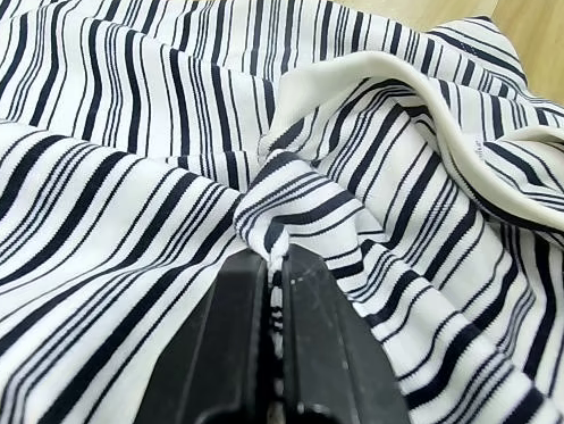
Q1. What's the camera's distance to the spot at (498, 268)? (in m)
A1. Maybe 0.104 metres.

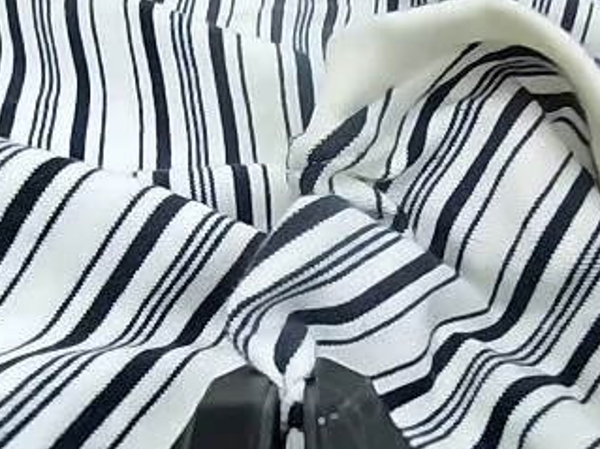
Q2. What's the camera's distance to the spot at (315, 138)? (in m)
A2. Maybe 0.128 metres.

